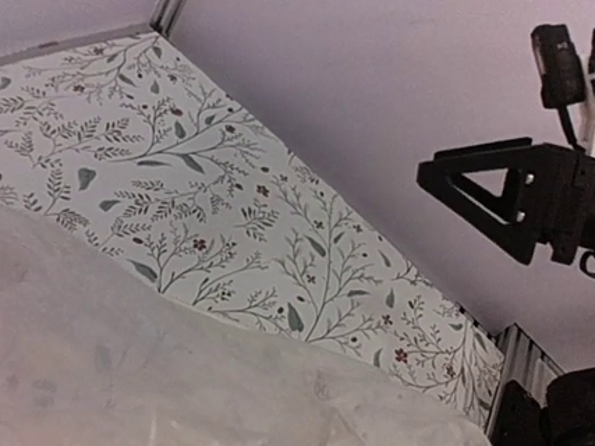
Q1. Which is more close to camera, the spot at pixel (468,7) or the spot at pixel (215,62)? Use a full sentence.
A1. Between the spot at pixel (468,7) and the spot at pixel (215,62), the lens is nearest to the spot at pixel (468,7).

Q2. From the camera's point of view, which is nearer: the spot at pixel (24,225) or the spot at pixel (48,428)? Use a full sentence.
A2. For the spot at pixel (24,225) versus the spot at pixel (48,428), closer to the camera is the spot at pixel (48,428).

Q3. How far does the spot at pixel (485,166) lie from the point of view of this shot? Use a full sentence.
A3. From the viewpoint of this photo, the spot at pixel (485,166) is 24 centimeters away.

